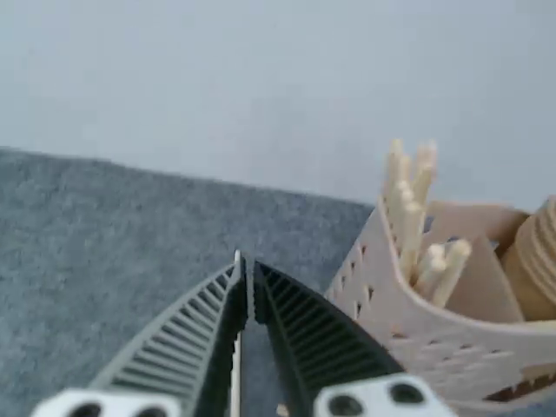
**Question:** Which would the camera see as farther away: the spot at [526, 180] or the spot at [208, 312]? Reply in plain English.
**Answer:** That would be the spot at [526, 180].

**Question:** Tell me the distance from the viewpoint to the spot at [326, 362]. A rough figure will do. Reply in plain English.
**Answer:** 3 inches from the camera.

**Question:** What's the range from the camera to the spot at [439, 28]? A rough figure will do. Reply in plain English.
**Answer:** 11 inches from the camera.

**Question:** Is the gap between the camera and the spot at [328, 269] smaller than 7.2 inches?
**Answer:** no

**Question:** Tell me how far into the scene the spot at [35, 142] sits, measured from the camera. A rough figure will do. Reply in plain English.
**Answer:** The spot at [35, 142] sits about 14 inches away.

